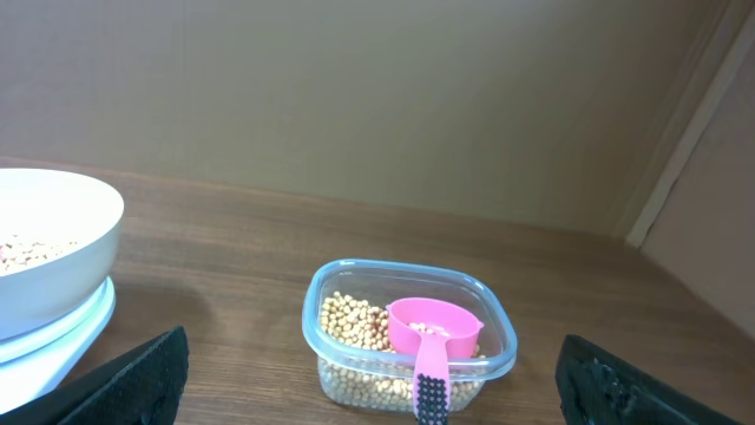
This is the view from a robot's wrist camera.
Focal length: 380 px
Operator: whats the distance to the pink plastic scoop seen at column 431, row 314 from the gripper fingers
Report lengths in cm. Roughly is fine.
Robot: Looks like 26 cm.
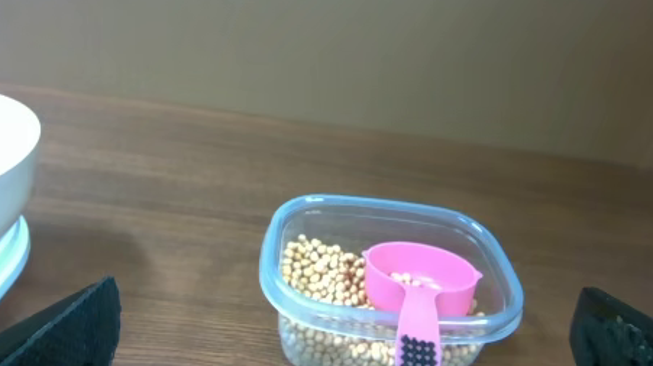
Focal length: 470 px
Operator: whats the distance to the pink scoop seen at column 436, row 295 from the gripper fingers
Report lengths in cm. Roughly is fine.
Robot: Looks like 19 cm.
